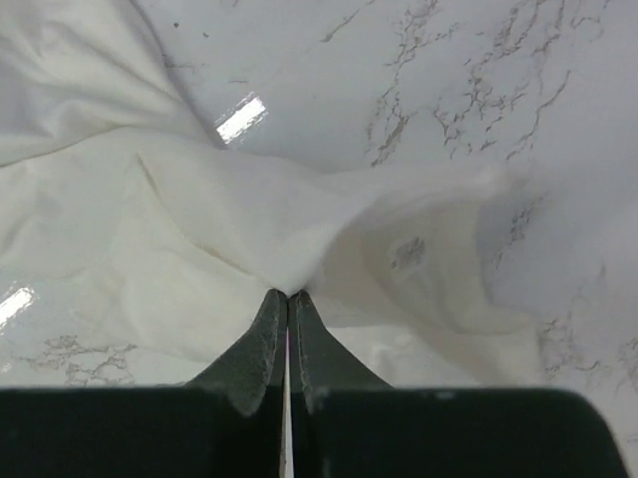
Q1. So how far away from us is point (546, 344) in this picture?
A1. 30.5 centimeters

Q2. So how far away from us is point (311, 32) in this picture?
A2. 30.8 centimeters

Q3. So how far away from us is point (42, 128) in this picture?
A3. 32.8 centimeters

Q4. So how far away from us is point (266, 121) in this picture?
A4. 31.7 centimeters

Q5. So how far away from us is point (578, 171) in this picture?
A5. 29.4 centimeters

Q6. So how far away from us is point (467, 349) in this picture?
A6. 30.8 centimeters

